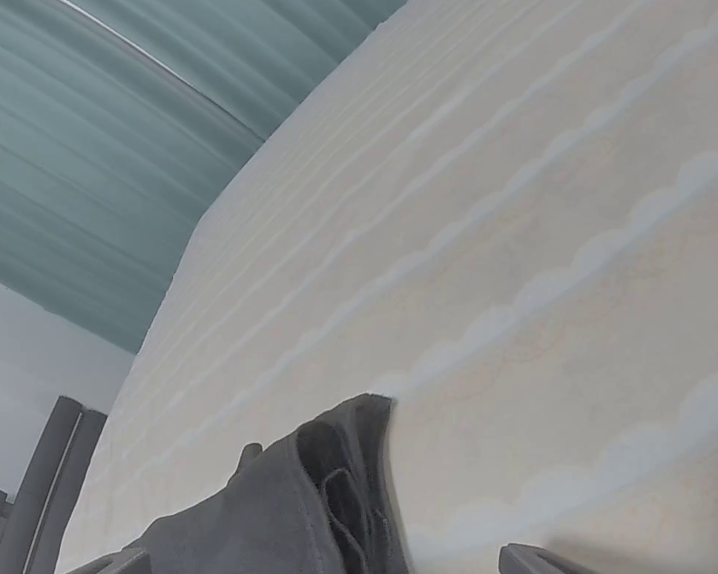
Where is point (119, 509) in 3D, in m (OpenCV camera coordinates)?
(-0.288, 0.258, 0.356)

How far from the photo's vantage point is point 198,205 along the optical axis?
66.57 inches

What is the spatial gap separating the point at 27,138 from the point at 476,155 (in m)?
2.001

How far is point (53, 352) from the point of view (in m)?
1.791

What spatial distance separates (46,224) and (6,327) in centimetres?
66.4

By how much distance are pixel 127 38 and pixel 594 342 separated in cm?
174.9

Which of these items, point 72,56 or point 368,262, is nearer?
point 368,262

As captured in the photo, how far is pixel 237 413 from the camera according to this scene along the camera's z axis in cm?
28.0

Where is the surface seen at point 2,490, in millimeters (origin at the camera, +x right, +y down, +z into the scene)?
(-1798, 944, 1256)

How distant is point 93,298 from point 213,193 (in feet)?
3.333

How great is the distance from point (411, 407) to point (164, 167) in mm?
1745

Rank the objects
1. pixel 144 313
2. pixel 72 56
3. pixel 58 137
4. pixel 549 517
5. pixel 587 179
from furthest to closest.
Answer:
1. pixel 144 313
2. pixel 58 137
3. pixel 72 56
4. pixel 587 179
5. pixel 549 517

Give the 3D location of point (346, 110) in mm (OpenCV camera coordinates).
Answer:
(-17, -291, 625)

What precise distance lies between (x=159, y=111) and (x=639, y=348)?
68.64 inches

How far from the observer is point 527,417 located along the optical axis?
0.126m

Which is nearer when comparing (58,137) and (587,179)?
(587,179)

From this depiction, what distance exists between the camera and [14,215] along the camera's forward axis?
153.9 cm

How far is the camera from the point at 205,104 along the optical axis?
1.429 m

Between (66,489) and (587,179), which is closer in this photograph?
(587,179)

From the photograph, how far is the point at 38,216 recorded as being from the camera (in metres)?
1.574

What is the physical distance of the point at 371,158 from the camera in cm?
39.2

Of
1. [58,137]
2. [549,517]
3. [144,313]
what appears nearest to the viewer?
[549,517]

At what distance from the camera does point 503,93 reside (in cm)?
27.9
